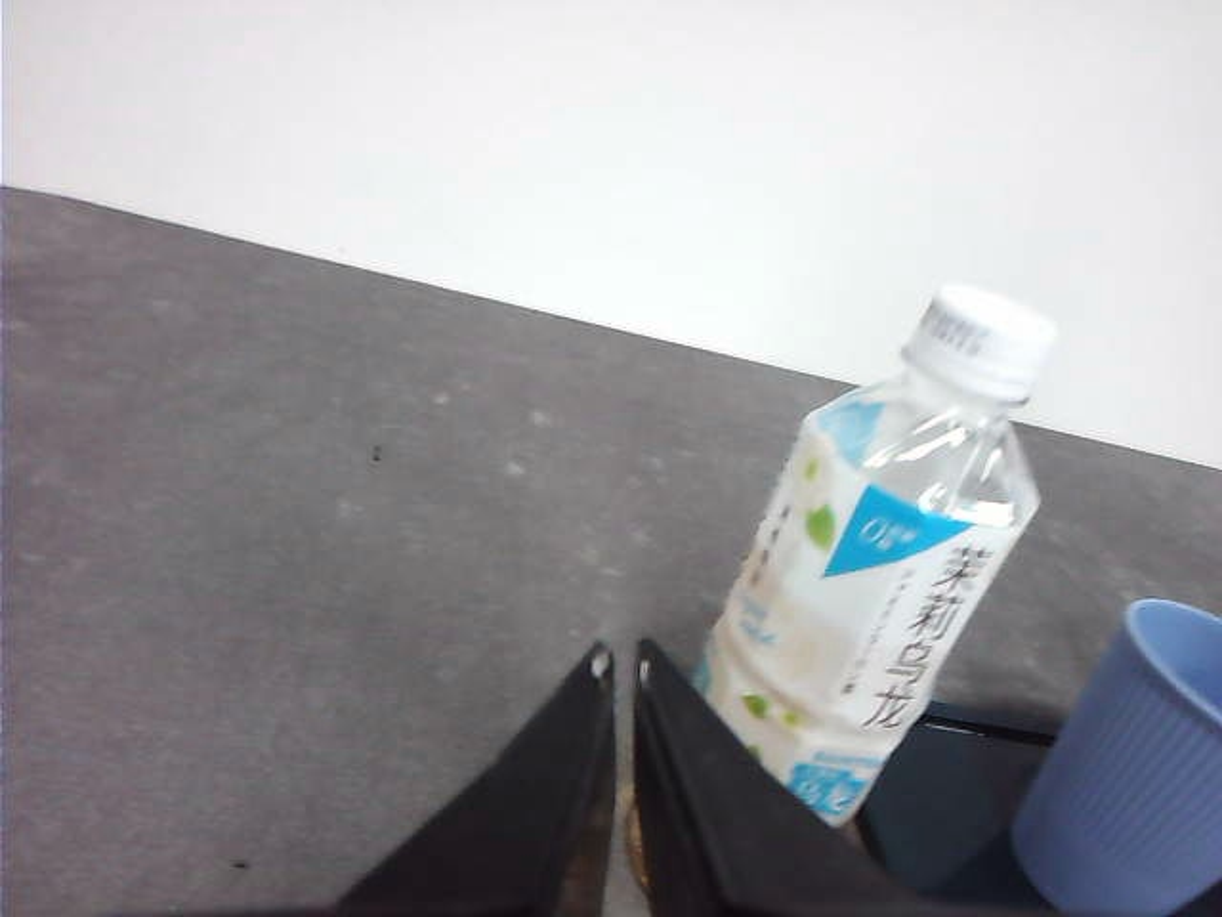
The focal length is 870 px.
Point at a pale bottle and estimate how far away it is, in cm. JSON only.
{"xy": [869, 591], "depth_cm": 21.5}
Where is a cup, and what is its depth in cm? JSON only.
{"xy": [1135, 765], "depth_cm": 29.9}
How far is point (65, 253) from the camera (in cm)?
57.6
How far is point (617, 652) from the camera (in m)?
0.39
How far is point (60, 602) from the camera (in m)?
0.33
